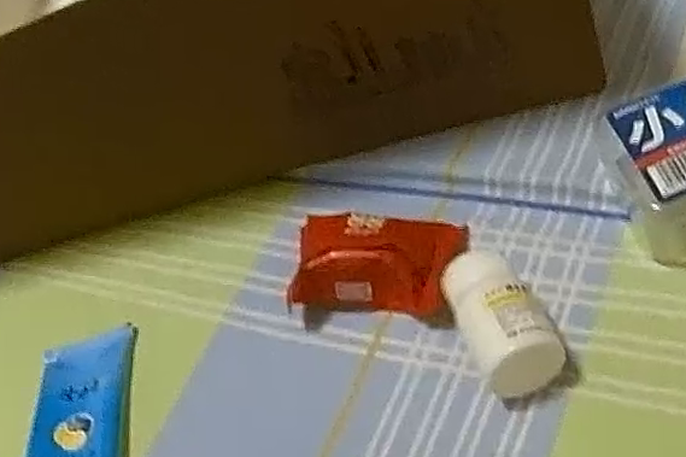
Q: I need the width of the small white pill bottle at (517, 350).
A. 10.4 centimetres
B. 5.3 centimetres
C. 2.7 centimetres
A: C. 2.7 centimetres
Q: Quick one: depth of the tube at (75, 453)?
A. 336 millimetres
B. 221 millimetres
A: A. 336 millimetres
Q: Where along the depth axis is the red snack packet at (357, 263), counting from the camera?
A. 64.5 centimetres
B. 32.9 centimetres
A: B. 32.9 centimetres
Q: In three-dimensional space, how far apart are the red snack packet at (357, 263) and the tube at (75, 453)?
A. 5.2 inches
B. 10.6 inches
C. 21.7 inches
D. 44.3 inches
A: A. 5.2 inches
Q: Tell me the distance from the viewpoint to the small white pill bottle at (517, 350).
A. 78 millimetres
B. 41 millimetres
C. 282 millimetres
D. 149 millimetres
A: C. 282 millimetres
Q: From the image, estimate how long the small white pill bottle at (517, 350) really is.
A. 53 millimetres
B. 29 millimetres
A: A. 53 millimetres
